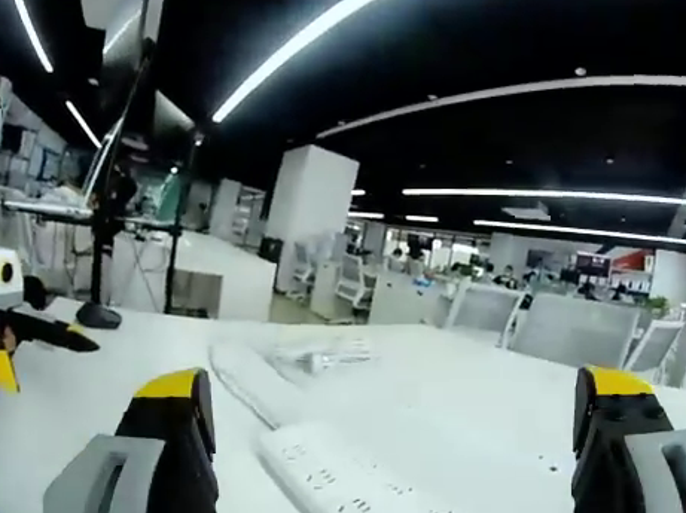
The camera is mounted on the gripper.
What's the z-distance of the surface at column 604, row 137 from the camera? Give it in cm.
228
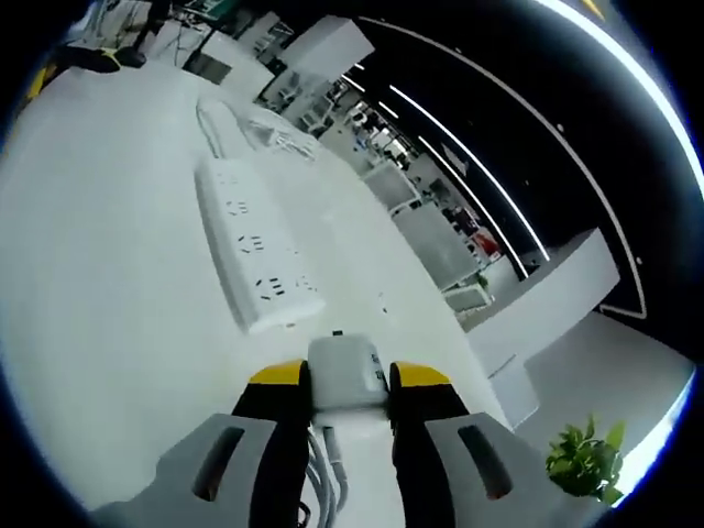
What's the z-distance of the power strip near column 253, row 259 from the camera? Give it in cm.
18
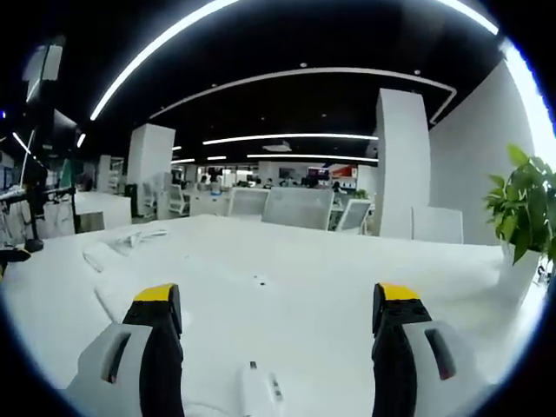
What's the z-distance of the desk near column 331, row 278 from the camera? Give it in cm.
38
